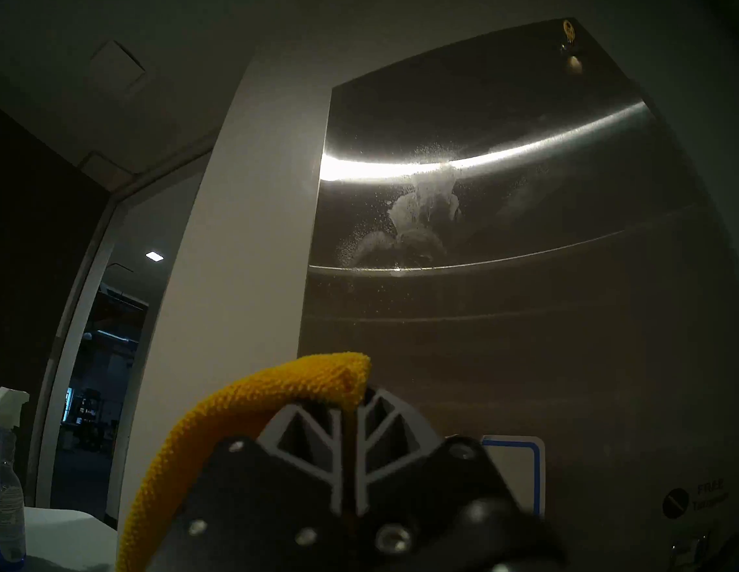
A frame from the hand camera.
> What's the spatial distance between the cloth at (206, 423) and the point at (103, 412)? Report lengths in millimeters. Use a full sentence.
The cloth at (206, 423) and the point at (103, 412) sit about 4574 millimeters from each other.
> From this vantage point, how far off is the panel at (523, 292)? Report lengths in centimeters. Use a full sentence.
The panel at (523, 292) lies at roughly 20.0 centimeters from the camera.
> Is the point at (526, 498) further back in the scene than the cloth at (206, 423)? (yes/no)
Yes.
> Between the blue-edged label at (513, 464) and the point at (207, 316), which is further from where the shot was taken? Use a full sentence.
Comparing the blue-edged label at (513, 464) and the point at (207, 316), the more distant object is the point at (207, 316).
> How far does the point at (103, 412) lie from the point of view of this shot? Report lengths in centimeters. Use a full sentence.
In this image, the depth of the point at (103, 412) is roughly 312.7 centimeters.
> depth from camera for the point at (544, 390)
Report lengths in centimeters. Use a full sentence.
The point at (544, 390) has a depth from the camera of 17.2 centimeters.
